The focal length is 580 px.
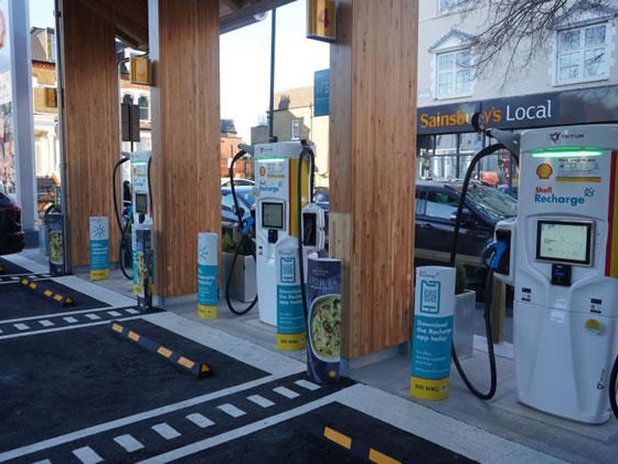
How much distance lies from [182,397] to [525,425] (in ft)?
8.29

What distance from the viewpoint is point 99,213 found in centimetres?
1038

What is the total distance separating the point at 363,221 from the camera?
16.2 ft

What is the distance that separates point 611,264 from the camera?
3.81 metres

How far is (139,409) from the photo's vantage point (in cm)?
430

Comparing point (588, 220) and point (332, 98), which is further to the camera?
point (332, 98)

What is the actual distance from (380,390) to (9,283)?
23.1 ft

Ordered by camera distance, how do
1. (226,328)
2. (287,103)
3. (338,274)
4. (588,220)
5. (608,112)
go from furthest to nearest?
(287,103) → (608,112) → (226,328) → (338,274) → (588,220)

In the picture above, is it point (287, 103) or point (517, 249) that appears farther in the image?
point (287, 103)

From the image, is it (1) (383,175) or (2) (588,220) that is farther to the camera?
(1) (383,175)

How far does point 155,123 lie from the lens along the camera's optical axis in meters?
7.42

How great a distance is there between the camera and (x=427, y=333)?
4376 mm

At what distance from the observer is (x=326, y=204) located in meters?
12.1

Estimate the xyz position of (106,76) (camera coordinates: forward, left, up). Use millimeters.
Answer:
(10201, 3538, 2709)

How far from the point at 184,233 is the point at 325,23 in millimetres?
3960

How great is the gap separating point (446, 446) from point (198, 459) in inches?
61.0

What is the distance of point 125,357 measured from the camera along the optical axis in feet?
18.1

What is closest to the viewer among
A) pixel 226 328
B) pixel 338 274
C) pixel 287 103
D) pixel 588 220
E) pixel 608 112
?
pixel 588 220

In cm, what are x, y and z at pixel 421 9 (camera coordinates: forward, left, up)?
(1958, -376, 747)

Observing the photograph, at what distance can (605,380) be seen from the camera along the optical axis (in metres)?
3.90

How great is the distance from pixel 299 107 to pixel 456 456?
3235 cm

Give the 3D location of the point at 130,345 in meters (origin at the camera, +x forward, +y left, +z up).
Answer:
(5.90, 1.80, -1.14)

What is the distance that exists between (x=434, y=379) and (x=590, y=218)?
5.28 ft
